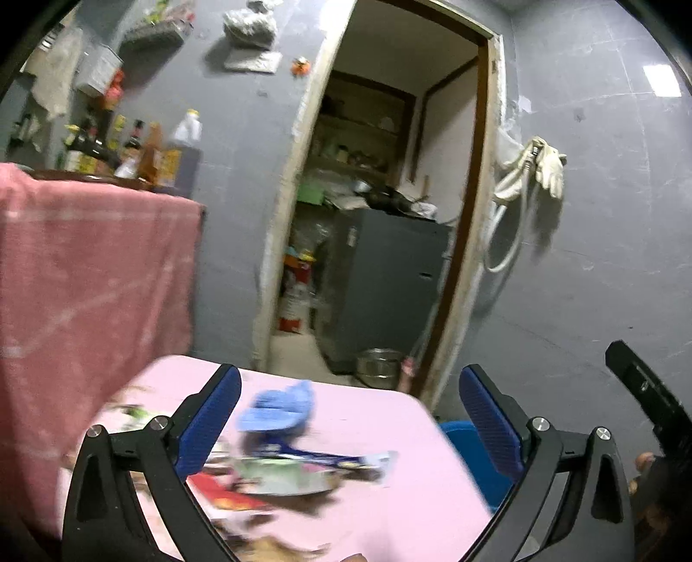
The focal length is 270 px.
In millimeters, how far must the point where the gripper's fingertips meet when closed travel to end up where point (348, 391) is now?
317

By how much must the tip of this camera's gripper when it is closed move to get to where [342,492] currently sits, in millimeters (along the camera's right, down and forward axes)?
(-4, 172, 85)

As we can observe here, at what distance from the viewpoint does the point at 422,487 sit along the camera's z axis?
23.2cm

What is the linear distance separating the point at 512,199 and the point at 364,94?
5.871 feet

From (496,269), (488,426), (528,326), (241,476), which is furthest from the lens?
(496,269)

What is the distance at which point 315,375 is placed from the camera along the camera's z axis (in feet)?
4.347

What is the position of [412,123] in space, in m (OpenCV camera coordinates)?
(0.548, -1.413, 1.866)

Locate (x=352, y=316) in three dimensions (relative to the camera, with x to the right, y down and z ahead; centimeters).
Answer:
(2.6, 12.2, 127.7)

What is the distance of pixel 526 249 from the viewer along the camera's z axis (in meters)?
0.814

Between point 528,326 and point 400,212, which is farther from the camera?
point 400,212

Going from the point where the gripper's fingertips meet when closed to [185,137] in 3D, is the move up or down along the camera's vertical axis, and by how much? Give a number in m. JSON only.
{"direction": "up", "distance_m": 0.422}

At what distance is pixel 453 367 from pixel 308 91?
3.869ft

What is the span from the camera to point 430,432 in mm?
337

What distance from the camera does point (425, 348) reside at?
1146mm

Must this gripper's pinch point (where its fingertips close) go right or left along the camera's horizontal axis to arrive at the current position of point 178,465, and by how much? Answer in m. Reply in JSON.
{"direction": "left", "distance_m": 0.048}

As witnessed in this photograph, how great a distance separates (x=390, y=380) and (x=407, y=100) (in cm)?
222.1

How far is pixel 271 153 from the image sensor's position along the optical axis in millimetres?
683

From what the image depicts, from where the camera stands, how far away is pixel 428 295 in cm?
137.0

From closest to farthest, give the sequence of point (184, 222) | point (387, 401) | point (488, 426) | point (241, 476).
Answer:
point (488, 426) < point (241, 476) < point (387, 401) < point (184, 222)

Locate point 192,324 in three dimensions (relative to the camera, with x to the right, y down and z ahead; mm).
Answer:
(-495, 107, 742)

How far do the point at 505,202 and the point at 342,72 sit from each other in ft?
6.176

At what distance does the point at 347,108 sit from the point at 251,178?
5.491ft

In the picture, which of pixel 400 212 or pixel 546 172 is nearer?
pixel 546 172

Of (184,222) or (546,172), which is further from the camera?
(546,172)

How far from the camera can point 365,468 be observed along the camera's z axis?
0.228m

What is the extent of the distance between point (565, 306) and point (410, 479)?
0.736 metres

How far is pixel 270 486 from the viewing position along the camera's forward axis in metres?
0.177
